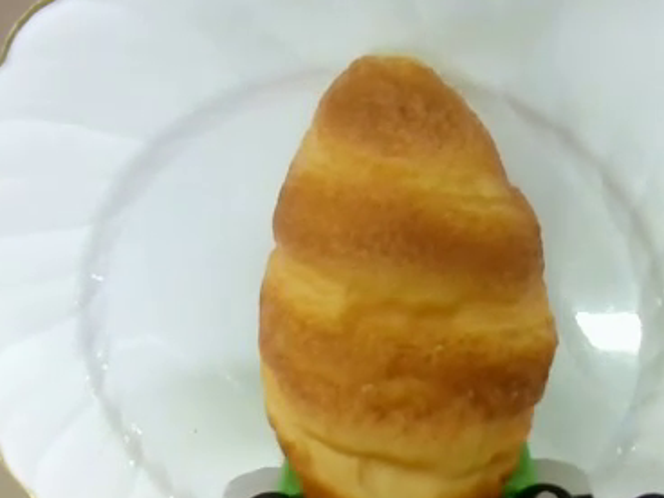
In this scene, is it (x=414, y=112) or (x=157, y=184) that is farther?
(x=157, y=184)

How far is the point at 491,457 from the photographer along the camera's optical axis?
0.103m

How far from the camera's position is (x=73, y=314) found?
0.500ft

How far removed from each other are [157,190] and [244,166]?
20 mm

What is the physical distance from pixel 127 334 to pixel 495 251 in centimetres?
9.5

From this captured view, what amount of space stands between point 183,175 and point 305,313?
0.050 metres

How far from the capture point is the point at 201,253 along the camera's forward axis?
0.143 metres

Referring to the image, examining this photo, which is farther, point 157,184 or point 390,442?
point 157,184

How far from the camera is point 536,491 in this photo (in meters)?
0.103

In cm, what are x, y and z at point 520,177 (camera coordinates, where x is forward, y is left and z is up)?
(12.7, -3.8, 1.4)

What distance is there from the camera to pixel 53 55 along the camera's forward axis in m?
0.123

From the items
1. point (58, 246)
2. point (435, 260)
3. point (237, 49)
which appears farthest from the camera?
point (58, 246)

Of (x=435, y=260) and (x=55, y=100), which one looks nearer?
(x=435, y=260)

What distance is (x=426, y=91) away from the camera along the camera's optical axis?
0.101 m

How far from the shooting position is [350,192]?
0.325ft

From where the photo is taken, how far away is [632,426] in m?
0.146

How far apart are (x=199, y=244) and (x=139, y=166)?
2.2 centimetres

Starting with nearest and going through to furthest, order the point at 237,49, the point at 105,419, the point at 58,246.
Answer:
the point at 237,49 → the point at 58,246 → the point at 105,419

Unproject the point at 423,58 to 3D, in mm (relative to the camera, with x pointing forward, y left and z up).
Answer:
(119, -17, 36)

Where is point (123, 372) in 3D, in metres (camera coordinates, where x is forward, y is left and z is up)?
(0.158, 0.053, -0.031)

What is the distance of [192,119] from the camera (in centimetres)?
13.0

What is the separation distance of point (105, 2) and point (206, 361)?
8.5 centimetres

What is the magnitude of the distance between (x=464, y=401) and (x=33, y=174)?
0.104 m
